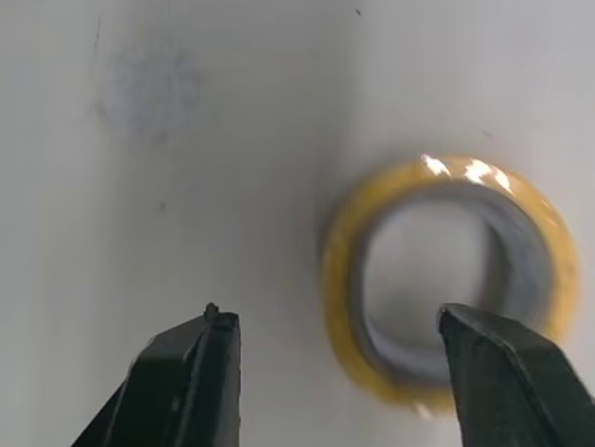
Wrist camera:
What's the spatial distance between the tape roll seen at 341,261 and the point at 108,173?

~4.7 centimeters

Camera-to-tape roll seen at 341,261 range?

~10.5 centimeters

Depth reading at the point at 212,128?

~11.1 centimeters

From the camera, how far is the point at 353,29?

~10.8 centimeters

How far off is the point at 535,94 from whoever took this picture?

~10.4 centimeters

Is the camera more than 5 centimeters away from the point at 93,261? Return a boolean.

true

